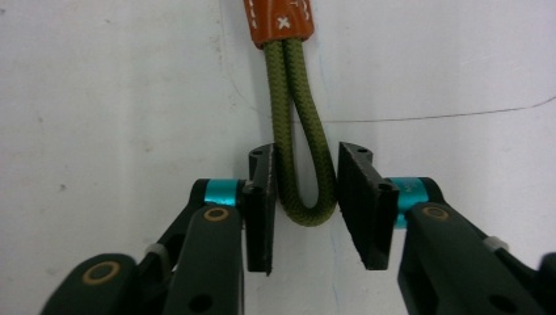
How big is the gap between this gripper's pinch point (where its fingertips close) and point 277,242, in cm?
2.6

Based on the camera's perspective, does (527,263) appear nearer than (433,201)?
No

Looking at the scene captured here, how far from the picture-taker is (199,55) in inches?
4.14

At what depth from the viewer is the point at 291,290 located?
4.23 inches

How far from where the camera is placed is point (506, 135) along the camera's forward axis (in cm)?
10.8

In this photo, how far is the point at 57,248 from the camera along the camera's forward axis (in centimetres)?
10.6

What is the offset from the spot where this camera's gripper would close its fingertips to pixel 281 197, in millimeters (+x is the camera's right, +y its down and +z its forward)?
(-8, 5, -15)

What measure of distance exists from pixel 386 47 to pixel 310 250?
8.1 cm

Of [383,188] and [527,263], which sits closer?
[383,188]

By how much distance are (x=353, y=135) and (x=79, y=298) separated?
0.091 meters

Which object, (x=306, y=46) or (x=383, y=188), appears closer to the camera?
(x=383, y=188)

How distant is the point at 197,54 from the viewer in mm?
105

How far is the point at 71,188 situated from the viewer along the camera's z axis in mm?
105

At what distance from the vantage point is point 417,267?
62 millimetres

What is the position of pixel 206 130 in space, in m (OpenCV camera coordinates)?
(-0.026, -0.010, 0.106)

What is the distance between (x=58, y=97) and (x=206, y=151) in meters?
0.058

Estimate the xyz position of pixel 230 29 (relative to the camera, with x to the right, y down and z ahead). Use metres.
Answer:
(-0.017, -0.048, 0.105)

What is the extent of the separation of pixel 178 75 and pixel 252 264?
73mm

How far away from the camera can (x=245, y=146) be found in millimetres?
106

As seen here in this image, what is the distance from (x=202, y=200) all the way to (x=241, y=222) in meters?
0.017

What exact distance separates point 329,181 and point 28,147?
11.1cm

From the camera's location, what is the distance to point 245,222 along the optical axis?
2.83 inches

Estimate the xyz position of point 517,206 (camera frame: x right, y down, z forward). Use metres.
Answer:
(0.092, 0.019, 0.108)

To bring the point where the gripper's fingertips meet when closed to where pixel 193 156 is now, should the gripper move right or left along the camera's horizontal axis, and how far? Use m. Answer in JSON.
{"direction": "left", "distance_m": 0.040}

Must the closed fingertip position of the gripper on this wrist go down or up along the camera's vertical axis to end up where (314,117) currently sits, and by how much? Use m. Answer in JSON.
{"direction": "up", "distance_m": 0.023}
